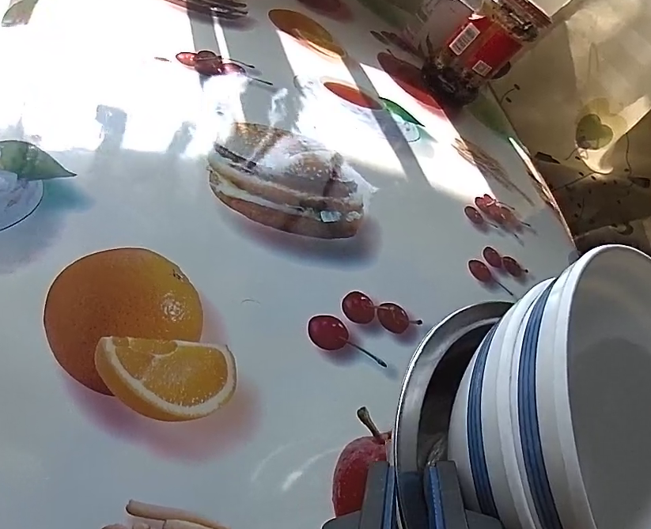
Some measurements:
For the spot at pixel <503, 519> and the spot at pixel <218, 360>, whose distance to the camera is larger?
spot at pixel <218, 360>
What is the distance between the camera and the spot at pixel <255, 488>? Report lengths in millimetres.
160
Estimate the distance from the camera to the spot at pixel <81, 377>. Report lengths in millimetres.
152
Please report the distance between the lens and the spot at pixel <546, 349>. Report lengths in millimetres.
92
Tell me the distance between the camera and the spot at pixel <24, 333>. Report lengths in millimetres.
150
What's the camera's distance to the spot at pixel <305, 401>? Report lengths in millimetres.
192
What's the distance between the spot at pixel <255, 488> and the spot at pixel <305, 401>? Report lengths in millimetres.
44
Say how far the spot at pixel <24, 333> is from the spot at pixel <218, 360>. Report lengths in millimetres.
77
